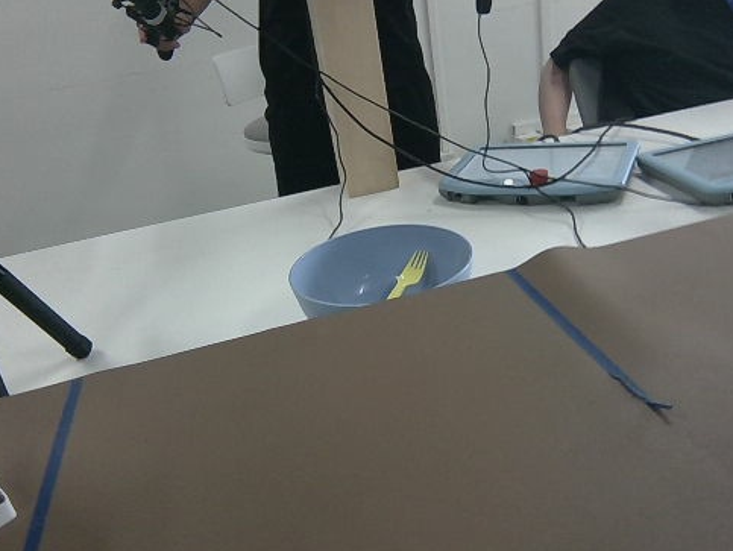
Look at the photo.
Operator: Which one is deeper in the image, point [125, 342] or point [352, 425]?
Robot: point [125, 342]
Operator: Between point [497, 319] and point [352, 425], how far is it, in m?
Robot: about 0.138 m
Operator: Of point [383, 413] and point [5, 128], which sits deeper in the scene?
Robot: point [5, 128]
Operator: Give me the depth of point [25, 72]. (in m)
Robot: about 2.100 m
